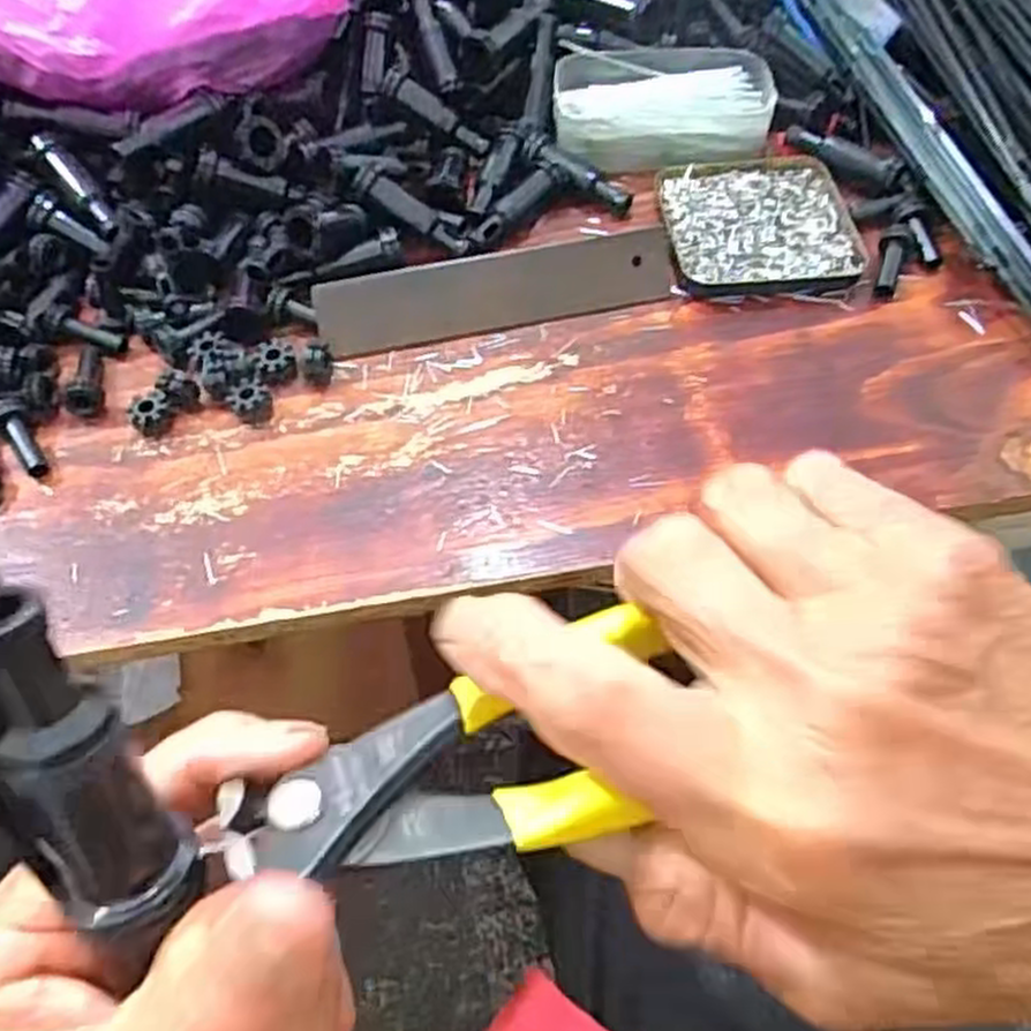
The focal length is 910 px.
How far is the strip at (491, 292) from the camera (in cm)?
45.3
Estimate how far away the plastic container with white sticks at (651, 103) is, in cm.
51.4
